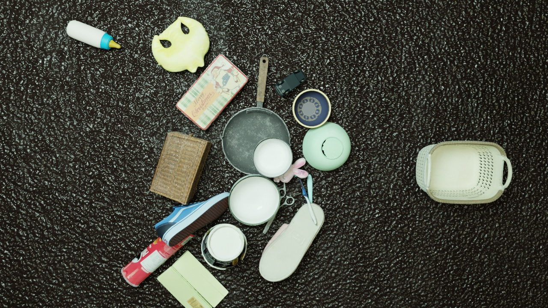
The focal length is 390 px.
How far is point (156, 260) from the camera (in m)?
1.135
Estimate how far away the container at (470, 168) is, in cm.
117.6
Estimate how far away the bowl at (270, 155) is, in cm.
113.5
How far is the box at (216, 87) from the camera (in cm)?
115.1
